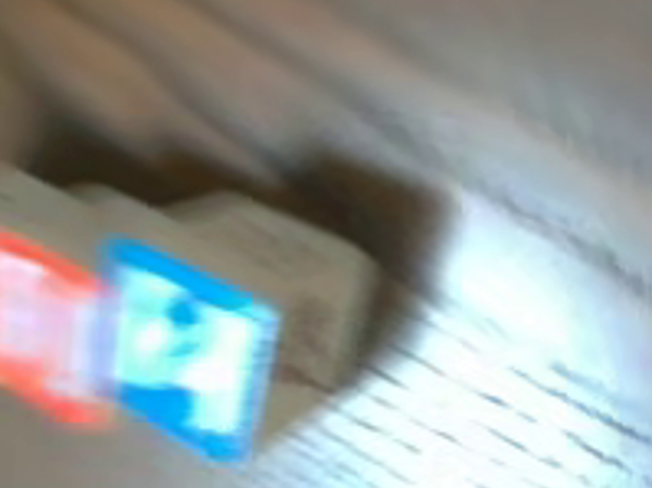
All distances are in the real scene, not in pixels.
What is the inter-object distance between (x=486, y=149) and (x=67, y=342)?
7.5 centimetres

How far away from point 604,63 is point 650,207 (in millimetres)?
20

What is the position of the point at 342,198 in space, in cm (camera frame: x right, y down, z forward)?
(0.2, -0.7, 17.6)

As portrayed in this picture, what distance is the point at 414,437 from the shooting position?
179 mm

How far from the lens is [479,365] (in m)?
0.169

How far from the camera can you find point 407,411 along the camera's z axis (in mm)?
179

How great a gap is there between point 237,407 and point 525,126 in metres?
0.059

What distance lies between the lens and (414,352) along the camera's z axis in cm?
17.5

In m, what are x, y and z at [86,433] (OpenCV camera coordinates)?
(-0.052, 0.041, 0.227)

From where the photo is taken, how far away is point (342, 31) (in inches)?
6.62

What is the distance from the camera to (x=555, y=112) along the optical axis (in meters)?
0.152

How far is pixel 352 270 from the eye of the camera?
174mm

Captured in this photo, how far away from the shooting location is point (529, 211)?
0.158 m

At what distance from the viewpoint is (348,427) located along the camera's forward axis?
186 millimetres

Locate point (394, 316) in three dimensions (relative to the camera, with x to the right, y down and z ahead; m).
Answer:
(0.011, 0.012, 0.175)
